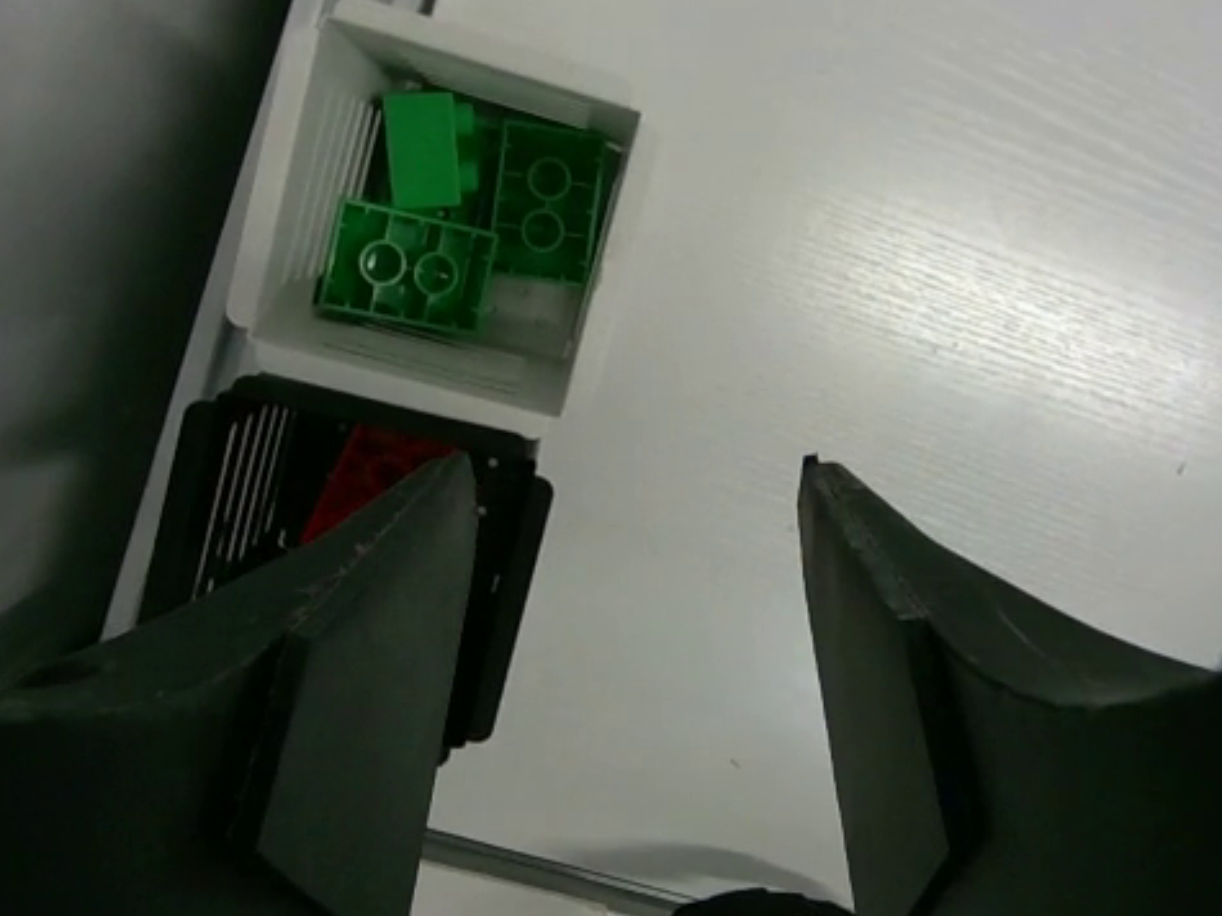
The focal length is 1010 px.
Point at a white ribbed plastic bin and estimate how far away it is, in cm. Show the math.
Location: (510, 394)
Edges: (397, 402), (485, 37)
Apparent span = √((485 − 397)² + (402 − 37)²) = 375 px
Actual span ≈ 8.5 cm
Depth = focal length × actual span / apparent span = 1010 × 8.5 / 375 = 22.9 cm
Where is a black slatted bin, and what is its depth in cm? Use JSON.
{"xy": [266, 461], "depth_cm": 29.1}
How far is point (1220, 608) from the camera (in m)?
0.377
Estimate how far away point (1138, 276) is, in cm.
35.7
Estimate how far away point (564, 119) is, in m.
0.296
